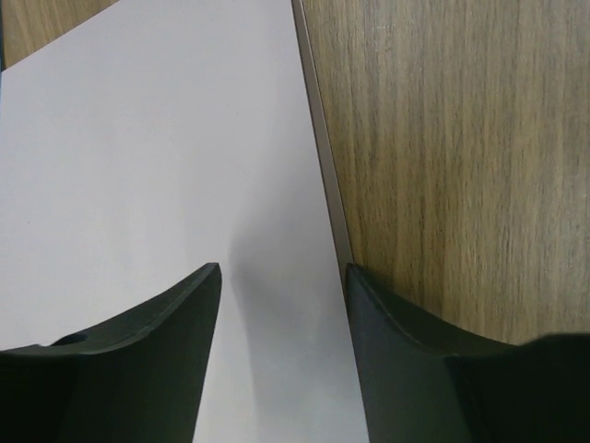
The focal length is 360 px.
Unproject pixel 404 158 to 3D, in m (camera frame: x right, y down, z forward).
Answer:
(0.040, -0.025, 0.135)

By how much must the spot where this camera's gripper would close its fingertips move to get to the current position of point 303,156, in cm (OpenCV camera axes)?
(0.9, -4.8, 0.2)

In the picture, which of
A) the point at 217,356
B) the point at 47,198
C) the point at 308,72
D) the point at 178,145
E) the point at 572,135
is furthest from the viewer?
the point at 47,198

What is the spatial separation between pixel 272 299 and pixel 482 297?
0.091 m

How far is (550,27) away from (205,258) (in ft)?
0.543

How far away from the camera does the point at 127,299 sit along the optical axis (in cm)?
21.6

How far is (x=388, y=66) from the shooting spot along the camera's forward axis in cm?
13.1

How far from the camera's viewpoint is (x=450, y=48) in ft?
0.399

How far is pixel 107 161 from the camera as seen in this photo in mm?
197

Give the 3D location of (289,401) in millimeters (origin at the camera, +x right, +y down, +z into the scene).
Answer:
(-4, 90, 184)

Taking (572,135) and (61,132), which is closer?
(572,135)

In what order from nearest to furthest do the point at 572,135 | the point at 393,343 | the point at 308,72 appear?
the point at 393,343
the point at 572,135
the point at 308,72

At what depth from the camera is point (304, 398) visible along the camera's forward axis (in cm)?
17.9

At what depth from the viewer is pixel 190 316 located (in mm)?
106

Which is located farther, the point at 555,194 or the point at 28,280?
the point at 28,280

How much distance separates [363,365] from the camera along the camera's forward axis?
11.4 cm

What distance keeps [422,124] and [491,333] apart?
83mm

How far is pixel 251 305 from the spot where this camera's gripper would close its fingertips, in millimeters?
41

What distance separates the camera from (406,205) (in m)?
0.139

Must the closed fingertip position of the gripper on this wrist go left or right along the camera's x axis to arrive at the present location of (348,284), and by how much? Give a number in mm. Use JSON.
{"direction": "right", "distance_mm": 27}

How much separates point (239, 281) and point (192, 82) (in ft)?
0.317

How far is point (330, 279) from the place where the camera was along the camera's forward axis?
15.9cm

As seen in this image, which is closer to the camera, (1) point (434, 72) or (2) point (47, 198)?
(1) point (434, 72)

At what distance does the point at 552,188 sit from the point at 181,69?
0.518 feet

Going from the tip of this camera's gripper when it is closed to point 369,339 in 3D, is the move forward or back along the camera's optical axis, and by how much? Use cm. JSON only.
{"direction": "back", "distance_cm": 4.7}

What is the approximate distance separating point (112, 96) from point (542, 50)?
0.619 feet

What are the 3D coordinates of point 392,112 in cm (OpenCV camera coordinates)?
(3.5, -4.2, 13.4)
